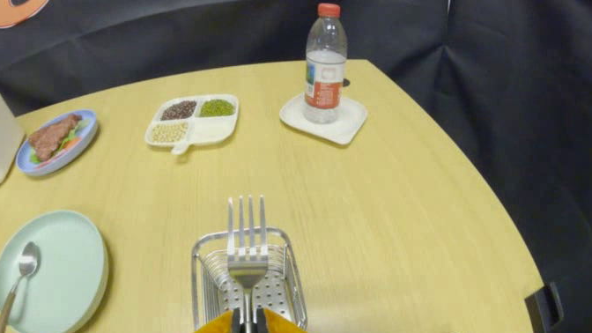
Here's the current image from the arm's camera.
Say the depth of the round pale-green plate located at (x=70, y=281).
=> Roughly 23.5 cm
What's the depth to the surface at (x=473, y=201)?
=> Roughly 35.3 cm
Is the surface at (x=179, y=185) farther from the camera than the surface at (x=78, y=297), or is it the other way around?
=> The surface at (x=179, y=185)
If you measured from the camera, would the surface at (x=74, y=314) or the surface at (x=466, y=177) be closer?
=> The surface at (x=74, y=314)
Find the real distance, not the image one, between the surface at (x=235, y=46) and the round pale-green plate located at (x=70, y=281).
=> Roughly 80.7 cm
